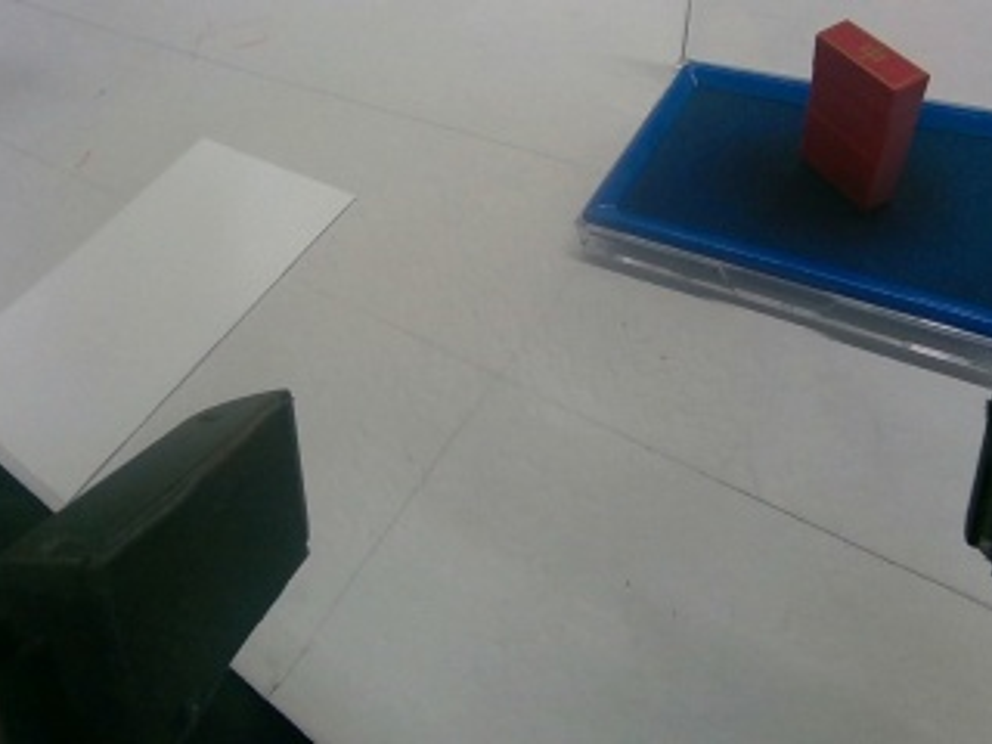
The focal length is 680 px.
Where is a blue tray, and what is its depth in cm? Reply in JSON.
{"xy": [711, 193], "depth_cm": 21.8}
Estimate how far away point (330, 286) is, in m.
0.249
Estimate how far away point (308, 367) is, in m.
0.230
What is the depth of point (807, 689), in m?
0.153
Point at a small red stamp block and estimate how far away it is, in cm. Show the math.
Location: (866, 85)
Edges: (837, 186), (877, 42)
Apparent span = √((877 − 837)² + (186 − 42)²) = 149 px
Physical span ≈ 4.1 cm
Distance from the camera = focal length × physical span / apparent span = 680 × 4.1 / 149 = 18.7 cm
